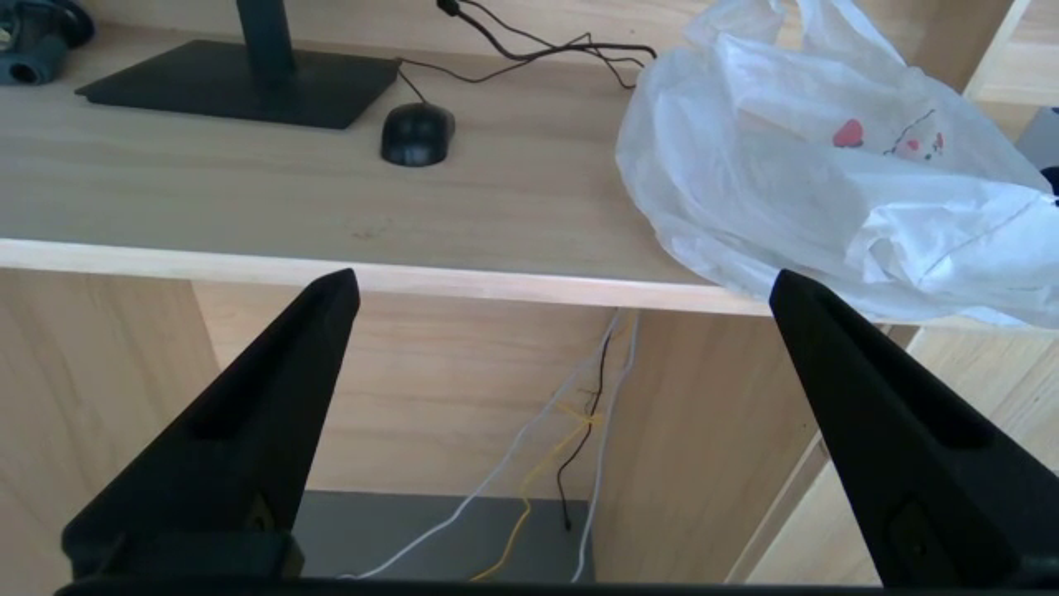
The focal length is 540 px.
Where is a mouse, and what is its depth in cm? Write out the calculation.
Position in the image: (421, 123)
Opposite edges: (383, 134), (452, 134)
Apparent size = 452 − 383 = 69 px
Actual size ≈ 5.1 cm
Depth = focal length × actual size ÷ apparent size = 540 × 5.1 ÷ 69 = 39.9 cm
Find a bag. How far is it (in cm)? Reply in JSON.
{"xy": [814, 164], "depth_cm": 25.0}
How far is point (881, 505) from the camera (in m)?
0.088
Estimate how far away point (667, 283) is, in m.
0.284
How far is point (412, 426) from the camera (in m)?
1.052
